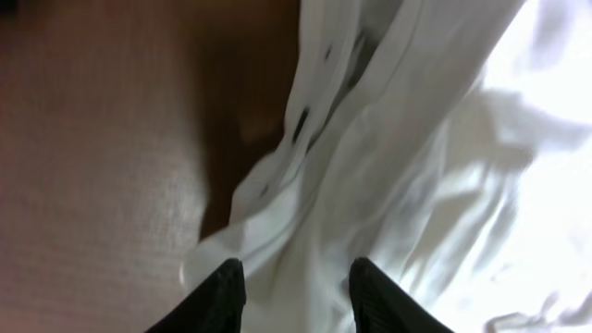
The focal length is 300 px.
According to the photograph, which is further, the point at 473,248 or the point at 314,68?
the point at 473,248

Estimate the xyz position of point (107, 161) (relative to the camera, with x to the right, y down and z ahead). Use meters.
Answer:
(-0.076, -0.002, 0.119)

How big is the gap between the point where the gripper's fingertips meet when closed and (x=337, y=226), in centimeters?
4.2

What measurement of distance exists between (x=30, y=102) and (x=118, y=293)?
87 millimetres

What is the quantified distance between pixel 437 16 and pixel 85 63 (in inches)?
5.29

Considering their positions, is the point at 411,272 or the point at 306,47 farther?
the point at 411,272

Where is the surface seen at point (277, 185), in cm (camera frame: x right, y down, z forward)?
(-0.8, 0.8, 12.2)

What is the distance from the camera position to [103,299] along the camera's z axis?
134mm

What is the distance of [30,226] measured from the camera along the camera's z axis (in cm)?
12.1

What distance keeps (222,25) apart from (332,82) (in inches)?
1.82

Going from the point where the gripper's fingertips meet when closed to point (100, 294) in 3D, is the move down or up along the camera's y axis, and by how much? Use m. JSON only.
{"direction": "down", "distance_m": 0.024}

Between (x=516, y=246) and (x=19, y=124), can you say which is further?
(x=516, y=246)

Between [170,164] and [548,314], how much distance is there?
21.3 centimetres

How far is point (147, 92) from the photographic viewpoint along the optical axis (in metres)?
0.114

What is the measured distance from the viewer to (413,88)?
4.94 inches

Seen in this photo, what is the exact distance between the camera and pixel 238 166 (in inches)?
4.97

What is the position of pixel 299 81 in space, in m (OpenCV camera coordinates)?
(0.000, -0.033, 0.118)

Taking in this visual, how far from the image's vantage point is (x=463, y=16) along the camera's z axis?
119 millimetres

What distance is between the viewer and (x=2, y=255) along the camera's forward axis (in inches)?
4.84

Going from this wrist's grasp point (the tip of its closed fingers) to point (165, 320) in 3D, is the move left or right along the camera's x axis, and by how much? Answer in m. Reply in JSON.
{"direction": "left", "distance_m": 0.025}

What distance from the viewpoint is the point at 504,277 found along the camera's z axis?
0.157 meters

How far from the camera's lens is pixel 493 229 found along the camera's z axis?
146 mm

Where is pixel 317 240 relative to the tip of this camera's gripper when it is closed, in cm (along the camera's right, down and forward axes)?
(0.9, -0.1, 3.7)

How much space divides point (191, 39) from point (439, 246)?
0.464ft

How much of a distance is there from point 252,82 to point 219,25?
23mm
